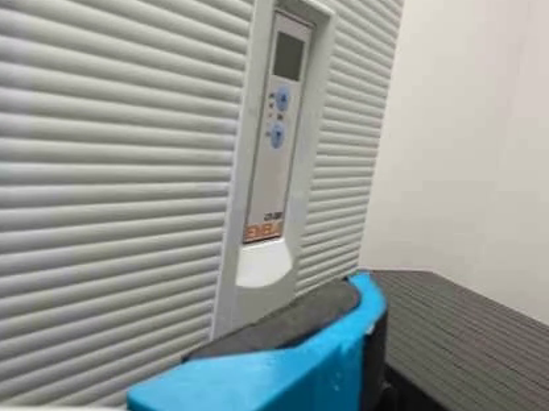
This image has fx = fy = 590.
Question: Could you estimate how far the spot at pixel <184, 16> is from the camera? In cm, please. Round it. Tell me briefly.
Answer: About 22 cm from the camera.

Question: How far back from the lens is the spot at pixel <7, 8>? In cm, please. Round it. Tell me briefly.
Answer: Close to 16 cm.

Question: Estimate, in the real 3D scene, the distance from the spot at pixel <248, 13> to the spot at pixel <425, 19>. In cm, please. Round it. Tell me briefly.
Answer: 55 cm or so.

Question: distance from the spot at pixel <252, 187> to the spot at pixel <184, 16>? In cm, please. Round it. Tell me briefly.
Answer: Straight line: 9 cm.

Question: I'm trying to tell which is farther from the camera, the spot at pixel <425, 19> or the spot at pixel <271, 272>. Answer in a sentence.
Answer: The spot at pixel <425, 19> is more distant.

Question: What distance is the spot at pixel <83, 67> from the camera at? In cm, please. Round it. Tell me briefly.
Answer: Estimated at 19 cm.

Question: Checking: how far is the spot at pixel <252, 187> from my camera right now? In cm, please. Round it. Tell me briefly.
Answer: About 28 cm from the camera.

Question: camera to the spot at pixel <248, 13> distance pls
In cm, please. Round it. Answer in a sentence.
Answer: The spot at pixel <248, 13> sits about 25 cm away.

